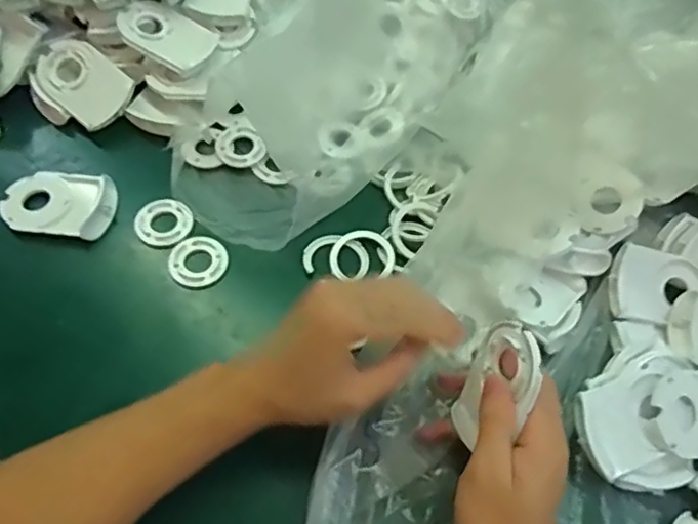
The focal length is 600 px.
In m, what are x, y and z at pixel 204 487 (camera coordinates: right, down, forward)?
(-0.099, 0.154, 0.416)

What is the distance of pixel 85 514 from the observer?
0.332 metres

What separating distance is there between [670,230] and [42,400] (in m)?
0.504

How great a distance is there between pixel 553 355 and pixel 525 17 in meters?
0.298

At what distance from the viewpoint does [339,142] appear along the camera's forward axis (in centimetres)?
53.1

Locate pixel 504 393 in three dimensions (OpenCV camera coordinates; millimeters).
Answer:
(92, 77, 351)

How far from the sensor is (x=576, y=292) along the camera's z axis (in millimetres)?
468

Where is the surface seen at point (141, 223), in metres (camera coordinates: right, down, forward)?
(-0.167, -0.032, 0.485)

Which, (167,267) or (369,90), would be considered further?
(369,90)

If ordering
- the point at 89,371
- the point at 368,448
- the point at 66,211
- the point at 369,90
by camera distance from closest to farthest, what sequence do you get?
the point at 368,448 → the point at 89,371 → the point at 66,211 → the point at 369,90

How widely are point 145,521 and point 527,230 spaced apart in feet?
1.093

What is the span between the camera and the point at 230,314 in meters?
0.452

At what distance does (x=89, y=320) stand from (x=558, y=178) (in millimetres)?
359

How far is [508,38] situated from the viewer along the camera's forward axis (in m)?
0.519

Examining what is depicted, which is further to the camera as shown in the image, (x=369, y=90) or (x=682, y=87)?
(x=369, y=90)

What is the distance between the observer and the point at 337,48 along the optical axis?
546 millimetres

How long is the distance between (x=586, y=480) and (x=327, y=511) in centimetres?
17.8

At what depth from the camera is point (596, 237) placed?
0.478m

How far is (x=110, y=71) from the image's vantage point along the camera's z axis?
0.525m

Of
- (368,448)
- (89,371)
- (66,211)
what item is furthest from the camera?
(66,211)

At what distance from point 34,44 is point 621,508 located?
598 millimetres

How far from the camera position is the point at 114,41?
0.539 meters

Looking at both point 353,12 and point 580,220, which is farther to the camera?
point 353,12
